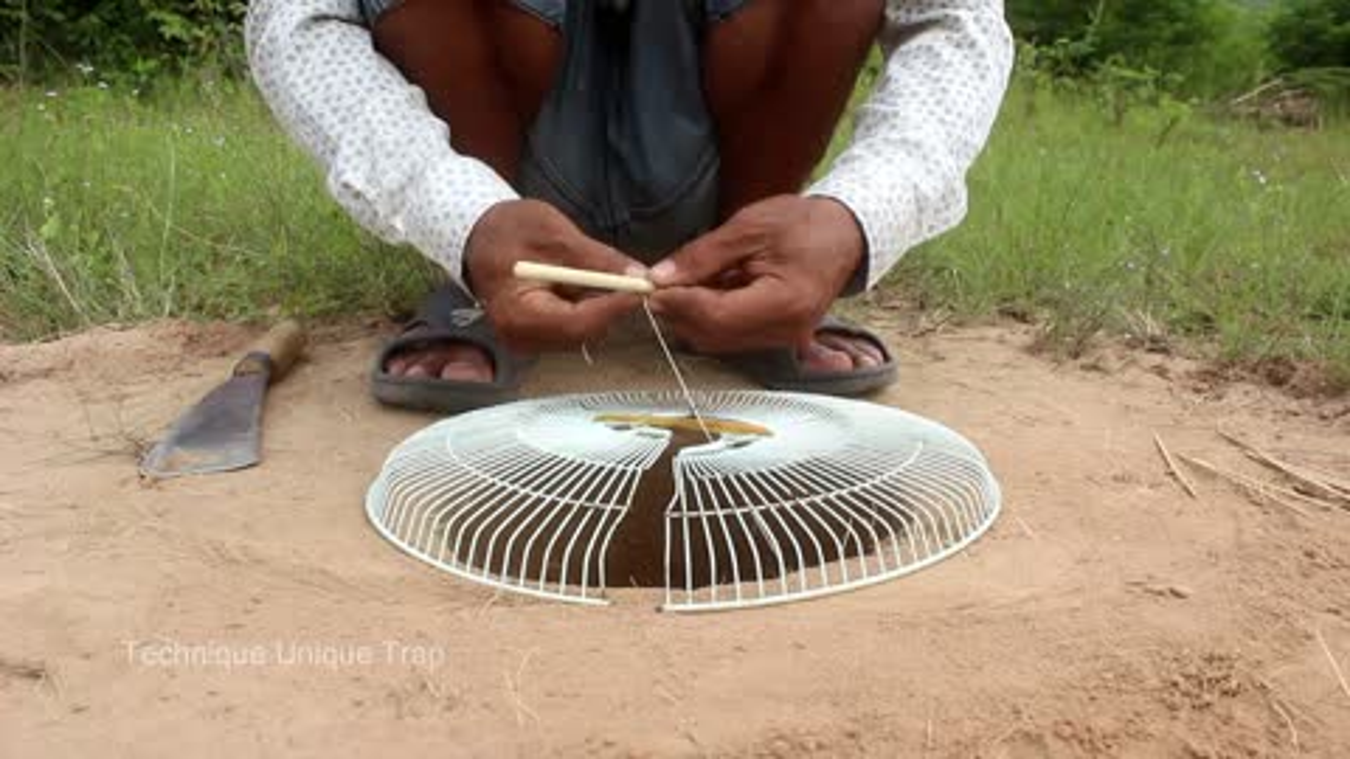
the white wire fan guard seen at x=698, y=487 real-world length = 0.38 m
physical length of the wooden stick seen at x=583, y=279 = 0.08 m
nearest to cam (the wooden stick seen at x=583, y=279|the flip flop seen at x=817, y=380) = The wooden stick
